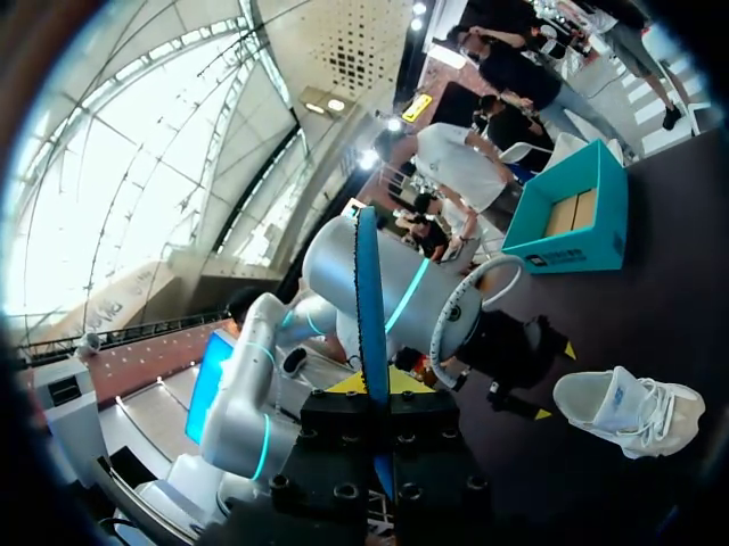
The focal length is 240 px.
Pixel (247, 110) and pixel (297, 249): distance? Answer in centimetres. approx. 459.4 cm
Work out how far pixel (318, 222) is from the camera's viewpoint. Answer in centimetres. approx. 723.1 cm
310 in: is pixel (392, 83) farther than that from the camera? no
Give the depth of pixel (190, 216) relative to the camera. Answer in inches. approx. 141.9 in
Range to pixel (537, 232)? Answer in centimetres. approx. 67.5 cm
